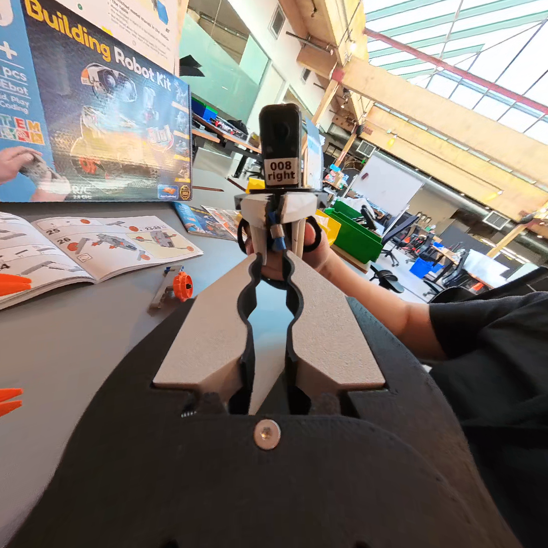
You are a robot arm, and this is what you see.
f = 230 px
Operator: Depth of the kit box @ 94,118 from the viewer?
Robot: Maybe 32.2 centimetres.
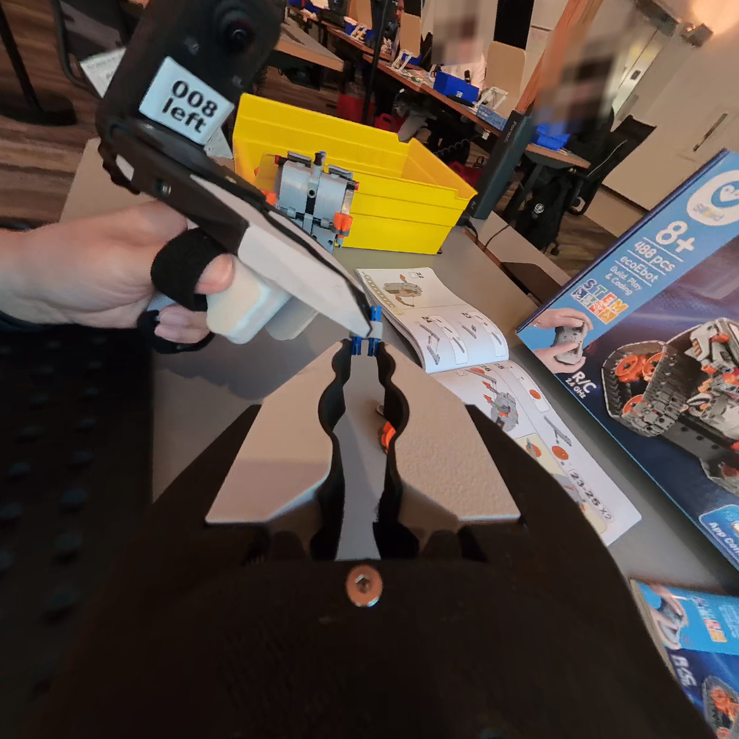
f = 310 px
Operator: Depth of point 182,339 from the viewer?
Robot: Maybe 19.3 centimetres.
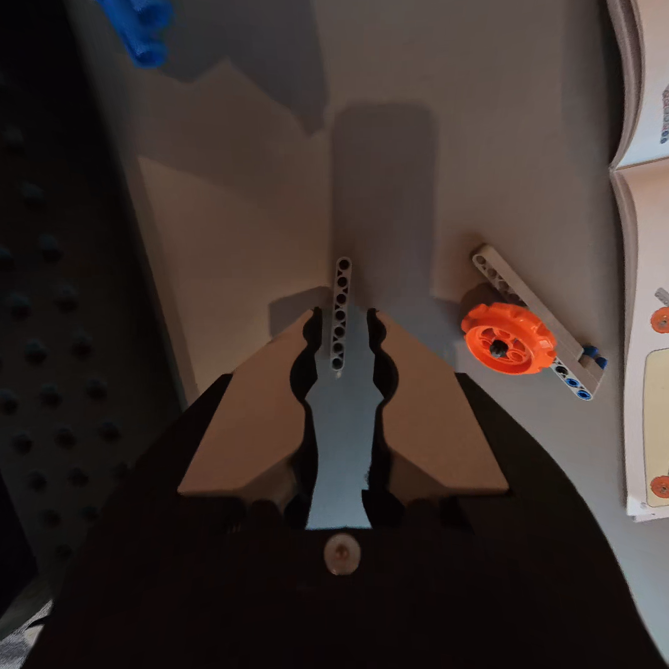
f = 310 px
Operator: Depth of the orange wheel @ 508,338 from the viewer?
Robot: Maybe 13.0 centimetres.
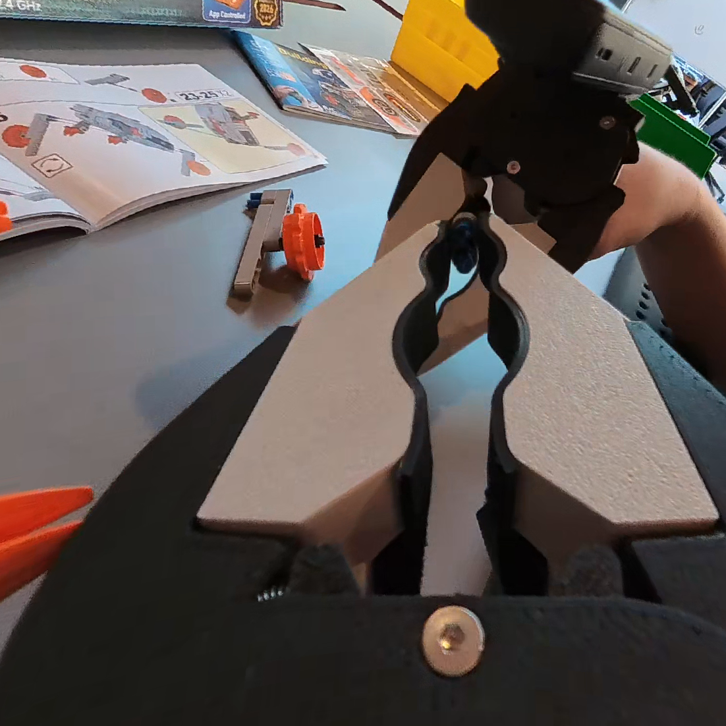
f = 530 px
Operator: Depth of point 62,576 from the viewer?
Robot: Maybe 7.3 centimetres.
